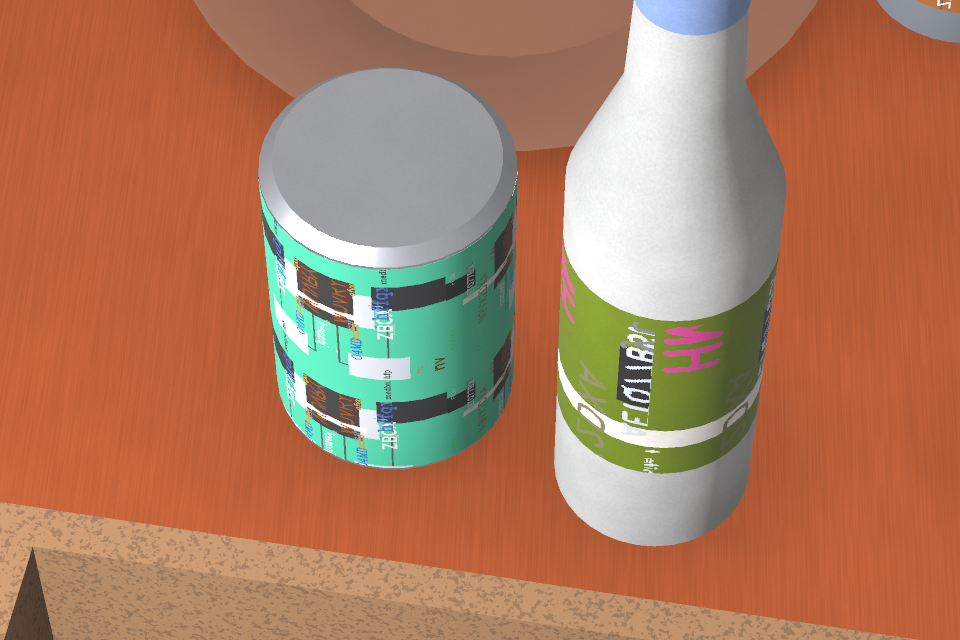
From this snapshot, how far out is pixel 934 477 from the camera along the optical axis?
0.915 meters

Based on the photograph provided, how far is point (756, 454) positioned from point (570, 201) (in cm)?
15.2

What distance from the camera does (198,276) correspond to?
960mm

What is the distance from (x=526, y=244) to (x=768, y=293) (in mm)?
158

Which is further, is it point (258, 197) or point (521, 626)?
point (258, 197)

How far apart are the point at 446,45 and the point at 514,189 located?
0.177m

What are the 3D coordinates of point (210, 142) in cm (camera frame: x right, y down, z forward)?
(-9.0, -5.9, 99.3)

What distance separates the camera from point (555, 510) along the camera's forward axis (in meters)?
0.907

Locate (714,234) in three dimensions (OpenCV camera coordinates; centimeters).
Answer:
(6.2, -2.3, 78.4)

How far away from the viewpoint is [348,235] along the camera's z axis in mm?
831

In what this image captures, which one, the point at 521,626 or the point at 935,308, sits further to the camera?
the point at 935,308

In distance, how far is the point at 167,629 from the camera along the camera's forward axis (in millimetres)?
781

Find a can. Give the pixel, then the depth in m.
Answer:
[391,264], 0.829 m

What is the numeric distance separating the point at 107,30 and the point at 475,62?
0.128m

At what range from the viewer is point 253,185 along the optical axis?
0.982 meters

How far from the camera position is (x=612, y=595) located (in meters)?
0.750

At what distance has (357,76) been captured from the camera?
0.865 metres

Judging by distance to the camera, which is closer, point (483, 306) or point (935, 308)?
point (483, 306)
